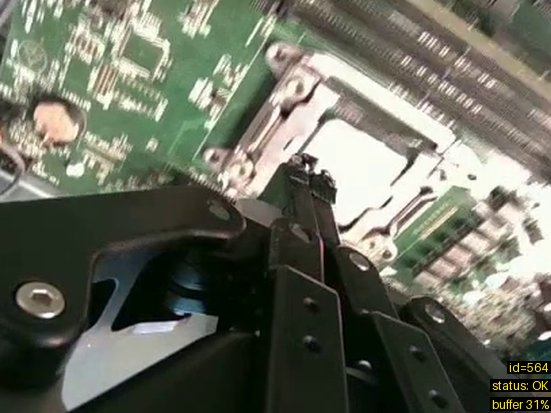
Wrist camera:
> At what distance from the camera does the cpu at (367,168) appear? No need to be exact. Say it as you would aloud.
Two hundred twenty millimetres
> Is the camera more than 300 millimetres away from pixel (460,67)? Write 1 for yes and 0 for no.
0
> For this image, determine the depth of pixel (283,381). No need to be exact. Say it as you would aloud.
Seventy-two millimetres
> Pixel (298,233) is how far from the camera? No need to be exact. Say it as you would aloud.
One hundred twenty-seven millimetres
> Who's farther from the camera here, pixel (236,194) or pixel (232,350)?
Pixel (236,194)
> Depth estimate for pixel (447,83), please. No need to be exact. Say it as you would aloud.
One hundred ninety-eight millimetres
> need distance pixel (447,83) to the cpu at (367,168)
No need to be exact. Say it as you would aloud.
Forty-five millimetres
